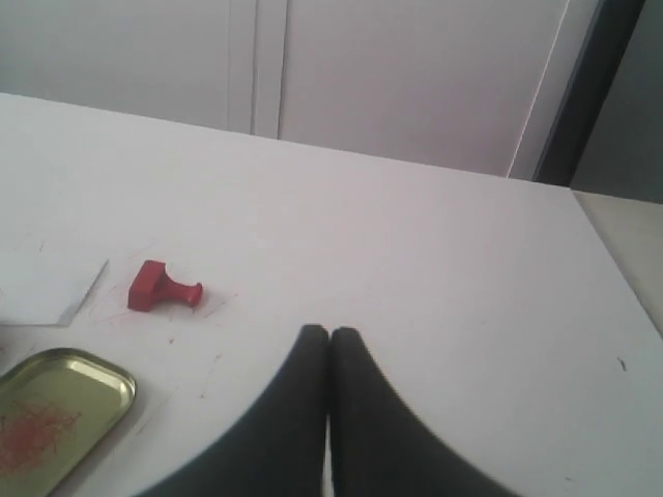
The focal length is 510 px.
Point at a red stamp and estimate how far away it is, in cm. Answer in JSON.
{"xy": [161, 288], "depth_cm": 42.7}
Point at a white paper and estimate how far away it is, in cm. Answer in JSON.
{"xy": [46, 290], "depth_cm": 43.0}
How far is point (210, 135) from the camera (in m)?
0.742
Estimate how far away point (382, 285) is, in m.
0.480
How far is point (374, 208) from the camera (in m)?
0.605
